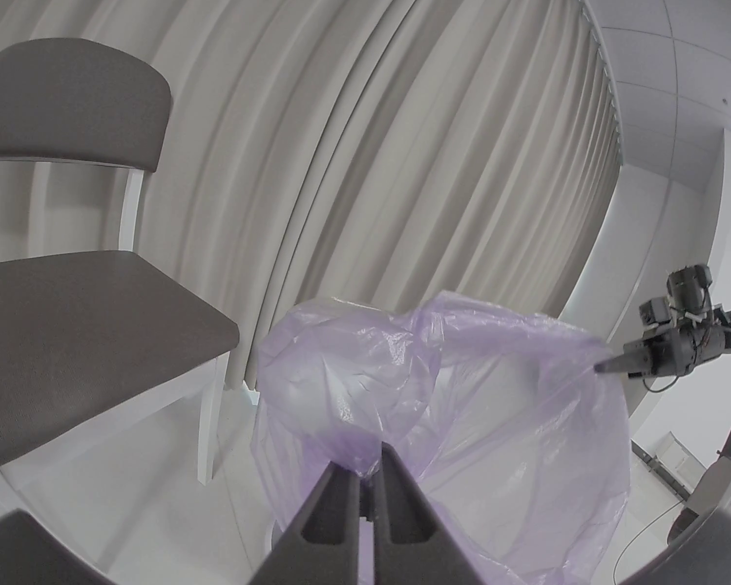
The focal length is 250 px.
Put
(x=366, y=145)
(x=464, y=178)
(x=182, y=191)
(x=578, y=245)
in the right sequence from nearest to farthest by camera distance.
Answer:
(x=182, y=191), (x=366, y=145), (x=464, y=178), (x=578, y=245)

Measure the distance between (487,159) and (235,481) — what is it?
130.4cm

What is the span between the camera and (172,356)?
0.245 m

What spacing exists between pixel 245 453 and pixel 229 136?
0.825 m

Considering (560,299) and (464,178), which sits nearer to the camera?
(464,178)

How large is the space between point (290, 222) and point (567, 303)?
292.2 cm

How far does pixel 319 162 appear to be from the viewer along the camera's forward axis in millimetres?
594

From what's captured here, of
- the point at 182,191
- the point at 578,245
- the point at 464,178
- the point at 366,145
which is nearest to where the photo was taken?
the point at 182,191

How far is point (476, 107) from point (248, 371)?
118.3cm

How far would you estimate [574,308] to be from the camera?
224.0 centimetres

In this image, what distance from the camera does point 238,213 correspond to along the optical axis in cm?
59.6

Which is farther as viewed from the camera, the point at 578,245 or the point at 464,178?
the point at 578,245

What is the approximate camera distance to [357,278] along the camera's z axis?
89.4cm

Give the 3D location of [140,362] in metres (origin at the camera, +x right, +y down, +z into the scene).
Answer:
(-0.242, 0.071, 0.207)

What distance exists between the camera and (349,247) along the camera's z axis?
0.782 meters

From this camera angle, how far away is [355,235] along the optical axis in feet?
2.539

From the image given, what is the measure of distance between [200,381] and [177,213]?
1.522 feet

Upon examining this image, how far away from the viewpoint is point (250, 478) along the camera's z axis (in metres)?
0.520

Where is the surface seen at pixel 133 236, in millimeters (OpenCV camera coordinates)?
(-511, -135, 430)

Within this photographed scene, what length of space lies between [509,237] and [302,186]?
1.000 meters

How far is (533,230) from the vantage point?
47.37 inches

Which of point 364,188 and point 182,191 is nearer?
point 182,191

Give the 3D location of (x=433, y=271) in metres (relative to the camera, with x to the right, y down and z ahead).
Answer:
(0.262, -0.080, 0.956)
